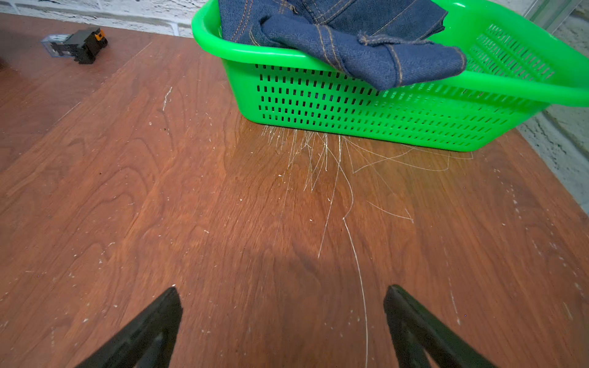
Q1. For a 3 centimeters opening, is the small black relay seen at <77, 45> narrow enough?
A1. No

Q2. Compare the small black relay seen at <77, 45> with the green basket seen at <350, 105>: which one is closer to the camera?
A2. green basket

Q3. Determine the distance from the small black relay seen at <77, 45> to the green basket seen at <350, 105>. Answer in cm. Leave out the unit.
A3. 40.5

